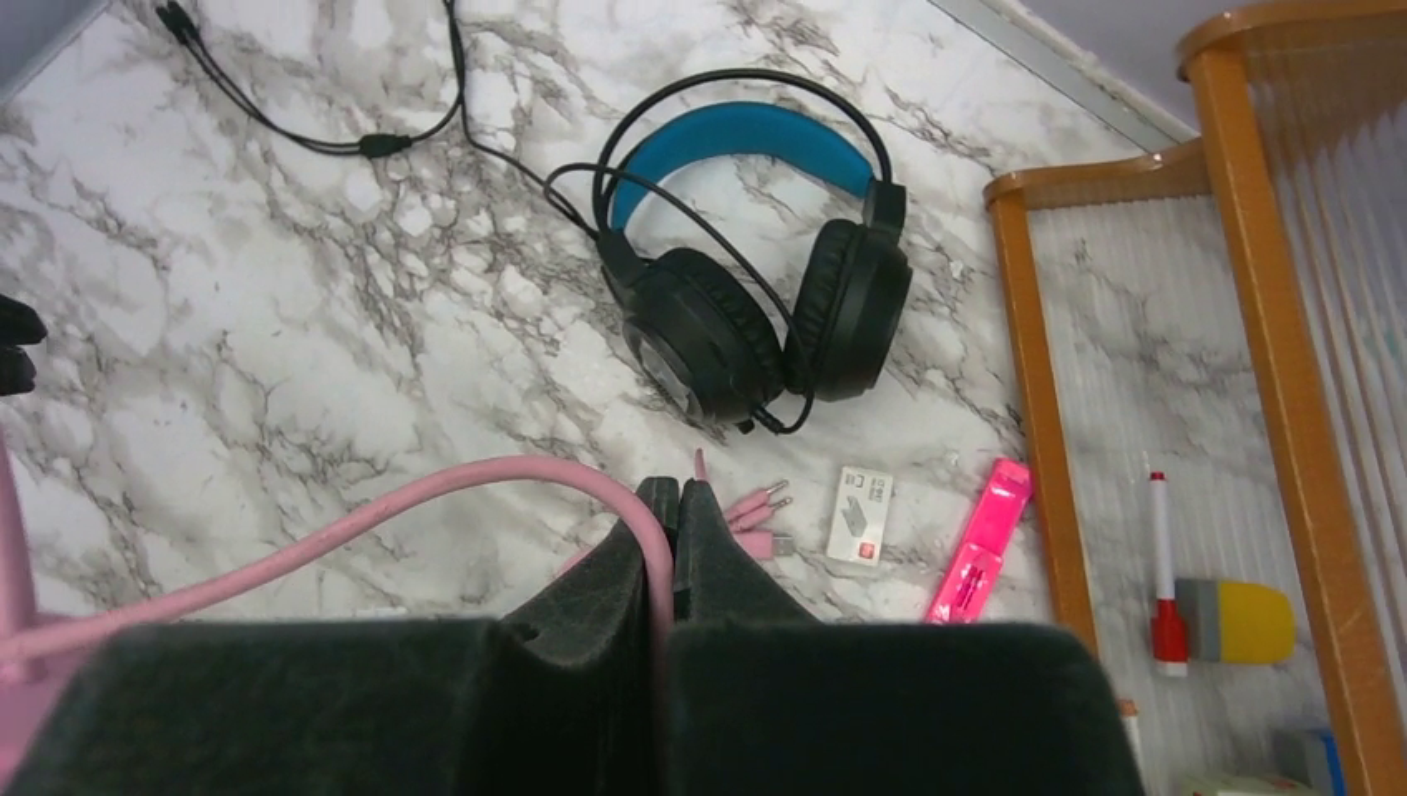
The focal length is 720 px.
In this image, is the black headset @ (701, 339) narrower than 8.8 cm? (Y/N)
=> N
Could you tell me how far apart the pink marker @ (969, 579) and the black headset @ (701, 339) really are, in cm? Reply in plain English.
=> About 21.4 cm, straight-line.
